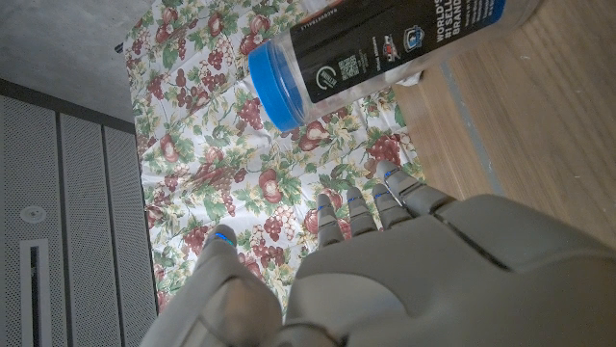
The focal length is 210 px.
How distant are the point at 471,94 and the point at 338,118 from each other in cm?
38.8

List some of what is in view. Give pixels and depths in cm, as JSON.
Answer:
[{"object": "bottle", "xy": [385, 48], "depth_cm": 13.8}]

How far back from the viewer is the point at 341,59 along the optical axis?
0.142m

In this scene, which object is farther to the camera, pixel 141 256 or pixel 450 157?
pixel 141 256

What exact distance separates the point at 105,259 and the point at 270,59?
1457 mm

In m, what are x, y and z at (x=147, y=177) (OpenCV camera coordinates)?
(-0.569, -0.021, 0.753)

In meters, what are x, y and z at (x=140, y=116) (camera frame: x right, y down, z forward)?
(-0.642, -0.237, 0.811)

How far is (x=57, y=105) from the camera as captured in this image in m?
1.143

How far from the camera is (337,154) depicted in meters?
0.556

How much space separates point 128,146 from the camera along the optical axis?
138.4 cm

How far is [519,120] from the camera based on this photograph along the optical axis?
0.570ft

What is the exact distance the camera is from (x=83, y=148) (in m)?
1.178

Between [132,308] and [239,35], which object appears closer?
[239,35]

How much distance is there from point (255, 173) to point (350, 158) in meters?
0.272

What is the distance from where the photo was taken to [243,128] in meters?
0.677

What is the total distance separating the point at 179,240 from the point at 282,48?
0.706 m

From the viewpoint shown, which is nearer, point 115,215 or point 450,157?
point 450,157

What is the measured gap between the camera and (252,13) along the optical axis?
69.3cm
